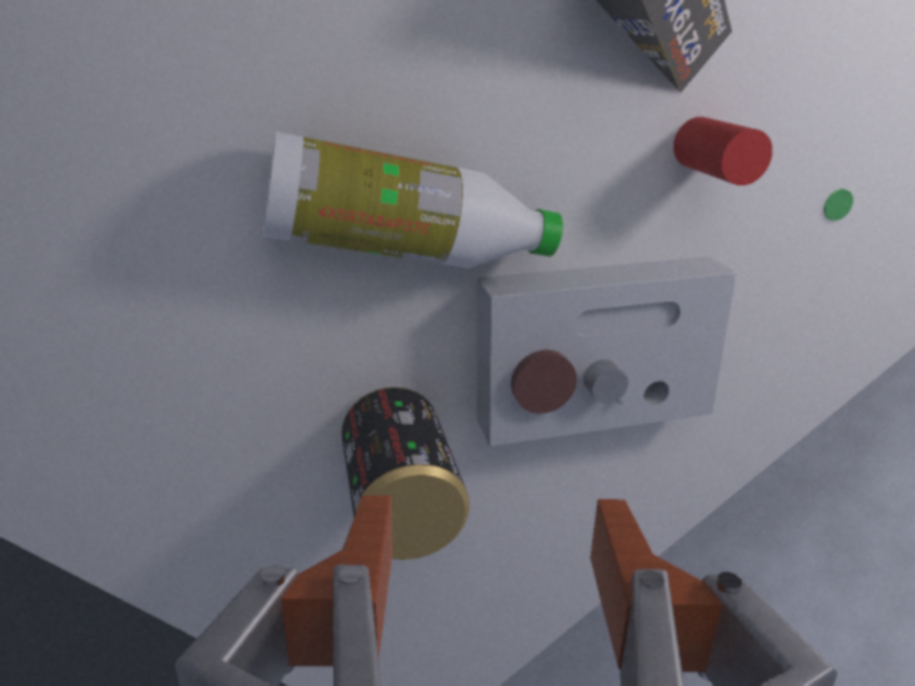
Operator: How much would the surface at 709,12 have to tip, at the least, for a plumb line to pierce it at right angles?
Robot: 35°.
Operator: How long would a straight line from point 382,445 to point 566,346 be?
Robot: 5.9 in.
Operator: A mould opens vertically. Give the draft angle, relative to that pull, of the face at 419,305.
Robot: 90°.
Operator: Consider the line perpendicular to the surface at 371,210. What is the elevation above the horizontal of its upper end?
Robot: 87°.
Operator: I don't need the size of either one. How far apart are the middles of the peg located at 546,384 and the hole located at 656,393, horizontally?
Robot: 3.8 in.
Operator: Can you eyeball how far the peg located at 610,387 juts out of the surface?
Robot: 0.7 in.
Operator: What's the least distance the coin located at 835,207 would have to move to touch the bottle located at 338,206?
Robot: 9.2 in.
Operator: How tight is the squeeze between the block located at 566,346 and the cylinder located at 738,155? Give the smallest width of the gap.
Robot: 2.7 in.
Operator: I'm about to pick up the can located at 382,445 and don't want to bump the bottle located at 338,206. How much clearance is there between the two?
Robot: 4.2 in.
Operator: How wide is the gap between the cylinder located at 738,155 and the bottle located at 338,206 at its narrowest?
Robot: 4.0 in.
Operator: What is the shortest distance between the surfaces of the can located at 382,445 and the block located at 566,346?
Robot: 1.3 in.
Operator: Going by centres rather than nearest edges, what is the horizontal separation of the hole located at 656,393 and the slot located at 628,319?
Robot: 2.8 in.
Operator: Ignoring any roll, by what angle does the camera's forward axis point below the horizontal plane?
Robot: 62°.
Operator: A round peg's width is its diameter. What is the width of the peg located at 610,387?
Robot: 1.1 in.
